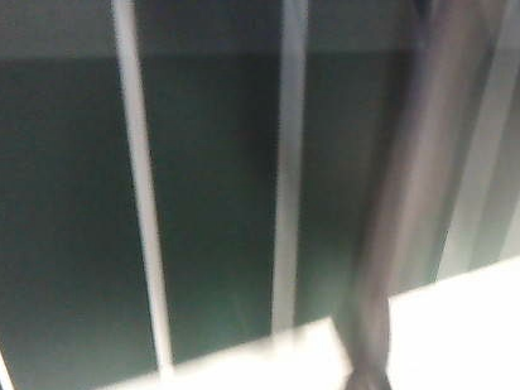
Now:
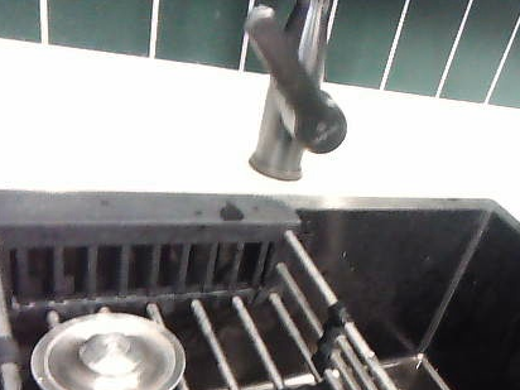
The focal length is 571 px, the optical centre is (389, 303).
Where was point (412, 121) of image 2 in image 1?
[481, 325]
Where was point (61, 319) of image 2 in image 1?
out of view
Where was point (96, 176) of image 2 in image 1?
out of view
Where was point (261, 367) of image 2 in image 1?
out of view
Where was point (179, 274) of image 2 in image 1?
out of view
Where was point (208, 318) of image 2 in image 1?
out of view
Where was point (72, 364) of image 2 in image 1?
out of view
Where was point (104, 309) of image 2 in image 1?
out of view
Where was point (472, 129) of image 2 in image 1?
out of view
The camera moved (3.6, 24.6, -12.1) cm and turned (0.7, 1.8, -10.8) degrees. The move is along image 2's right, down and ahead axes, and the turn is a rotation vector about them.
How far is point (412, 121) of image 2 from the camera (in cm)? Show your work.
Match in image 1: (481, 325)
Lens distortion: small
With the camera's turn undone = (481, 325) rotated by (-0.7, -1.8, 10.8) degrees = (456, 347)
Disparity in y = 347 - 121 = 226 px
Pixels from centre = 347 - 303 = 44 px
Depth = (focal length * move down - pixels from centre * move ahead) / disparity = (571 * 24.6 - 44 * (-12.1)) / 226 = (14046.6 - (-532.4)) / 226 = 14579 / 226 = 64.5 cm
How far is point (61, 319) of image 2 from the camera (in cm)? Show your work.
Match in image 1: out of view, so can't triangulate
Depth by eye ~ 39.4 cm
